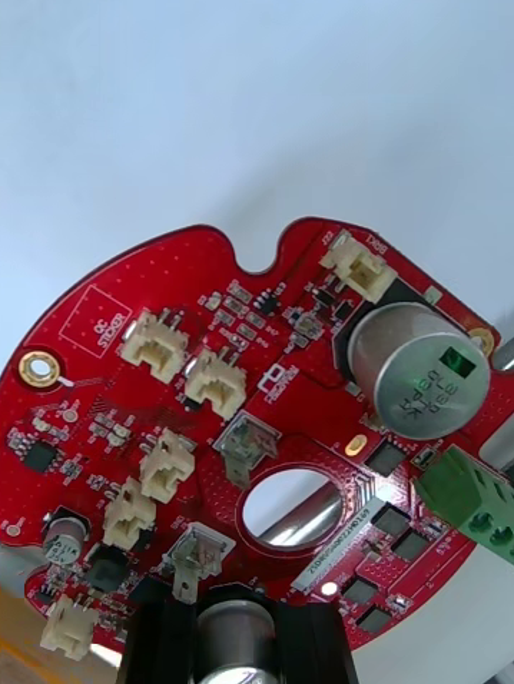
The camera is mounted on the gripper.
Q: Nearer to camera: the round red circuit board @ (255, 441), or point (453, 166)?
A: the round red circuit board @ (255, 441)
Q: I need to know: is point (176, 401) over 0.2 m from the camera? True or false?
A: false
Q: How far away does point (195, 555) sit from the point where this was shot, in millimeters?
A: 104 mm
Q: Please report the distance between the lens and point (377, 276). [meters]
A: 0.090 m
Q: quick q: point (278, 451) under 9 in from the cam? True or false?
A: true
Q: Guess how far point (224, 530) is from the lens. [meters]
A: 0.104 m
